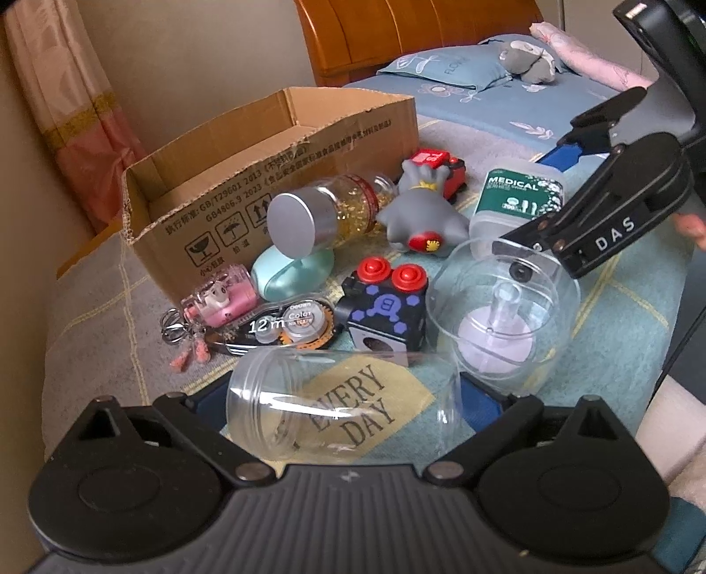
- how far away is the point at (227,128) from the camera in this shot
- Approximately 37.8 cm.
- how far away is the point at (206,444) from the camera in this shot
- Approximately 6.8 cm.
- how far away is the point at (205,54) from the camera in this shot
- Approximately 84.0 cm.
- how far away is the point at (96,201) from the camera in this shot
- Approximately 66.8 cm.
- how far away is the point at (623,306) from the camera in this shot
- Approximately 16.3 cm.
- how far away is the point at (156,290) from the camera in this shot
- Approximately 25.8 cm.
